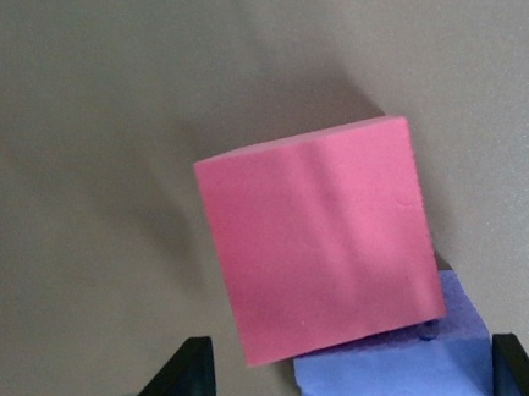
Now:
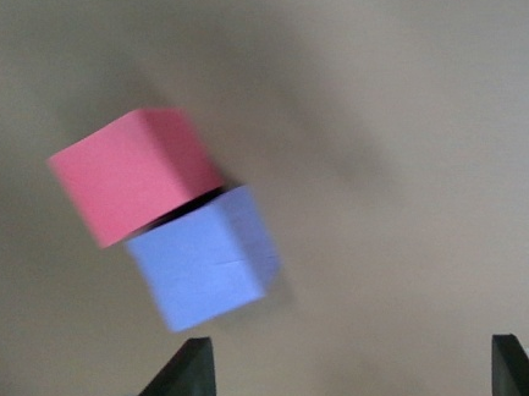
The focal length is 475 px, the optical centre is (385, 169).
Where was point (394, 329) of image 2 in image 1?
out of view
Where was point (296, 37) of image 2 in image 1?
out of view
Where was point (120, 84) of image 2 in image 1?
[296, 46]
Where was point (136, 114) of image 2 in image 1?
[402, 126]
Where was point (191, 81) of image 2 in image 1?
[425, 78]
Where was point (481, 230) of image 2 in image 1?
out of view
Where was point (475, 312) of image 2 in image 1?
out of view
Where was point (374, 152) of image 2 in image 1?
out of view
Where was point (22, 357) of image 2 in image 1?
out of view
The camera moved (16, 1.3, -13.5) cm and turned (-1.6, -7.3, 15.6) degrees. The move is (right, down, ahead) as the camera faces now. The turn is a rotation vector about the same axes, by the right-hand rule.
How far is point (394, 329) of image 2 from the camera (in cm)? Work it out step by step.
In image 1: out of view, so can't triangulate
Estimated depth ≈ 33.7 cm
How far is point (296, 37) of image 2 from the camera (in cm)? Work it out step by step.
In image 1: out of view, so can't triangulate
Estimated depth ≈ 30.5 cm
